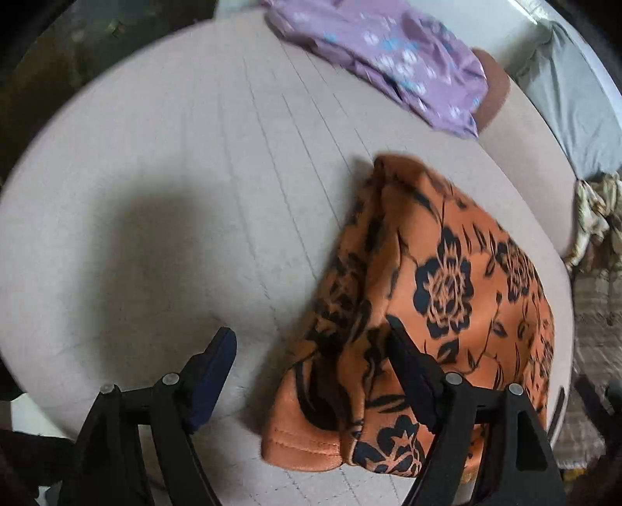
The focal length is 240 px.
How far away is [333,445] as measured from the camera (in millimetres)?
97

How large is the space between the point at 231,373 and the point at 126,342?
2.50 inches

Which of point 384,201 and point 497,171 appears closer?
point 384,201

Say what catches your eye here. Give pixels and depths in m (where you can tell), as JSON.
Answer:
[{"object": "purple flowered garment", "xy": [389, 51]}, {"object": "beige quilted cushion", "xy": [175, 195], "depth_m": 0.132}, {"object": "grey cushion", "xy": [572, 101]}, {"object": "crumpled patterned cloth", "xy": [595, 218]}]

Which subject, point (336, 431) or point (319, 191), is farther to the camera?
point (319, 191)

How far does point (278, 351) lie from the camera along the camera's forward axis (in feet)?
0.422

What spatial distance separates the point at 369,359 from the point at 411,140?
0.260 m

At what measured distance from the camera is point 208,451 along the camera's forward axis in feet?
0.315

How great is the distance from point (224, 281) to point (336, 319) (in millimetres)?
66

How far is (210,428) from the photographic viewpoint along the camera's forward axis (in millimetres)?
102

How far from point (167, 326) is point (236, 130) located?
150mm

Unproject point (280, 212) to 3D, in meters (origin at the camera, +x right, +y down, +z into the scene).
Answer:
(-0.020, -0.034, 0.154)

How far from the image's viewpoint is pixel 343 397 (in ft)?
0.320

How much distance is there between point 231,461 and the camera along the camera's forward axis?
9.8cm

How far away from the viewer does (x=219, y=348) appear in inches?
3.50

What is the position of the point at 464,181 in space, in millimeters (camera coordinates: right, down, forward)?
(216, -117, 269)

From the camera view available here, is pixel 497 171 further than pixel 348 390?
Yes

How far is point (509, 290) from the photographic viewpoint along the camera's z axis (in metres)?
0.161
